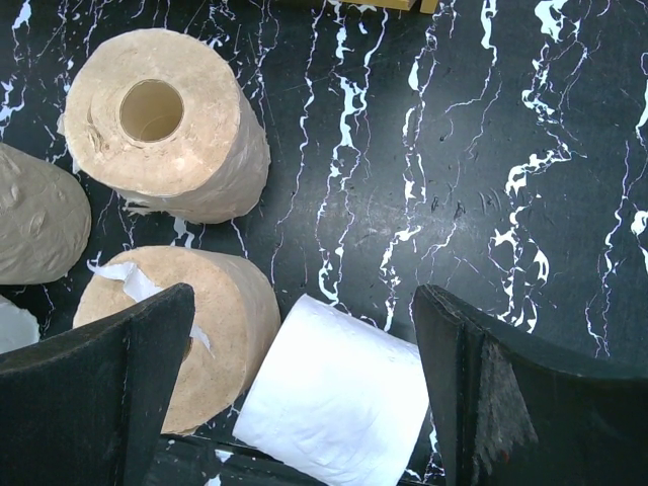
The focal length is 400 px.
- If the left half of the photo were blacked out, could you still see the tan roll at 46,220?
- no
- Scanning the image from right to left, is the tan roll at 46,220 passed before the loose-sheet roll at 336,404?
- no
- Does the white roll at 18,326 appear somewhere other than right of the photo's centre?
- yes
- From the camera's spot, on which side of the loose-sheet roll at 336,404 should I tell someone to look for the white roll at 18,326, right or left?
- left
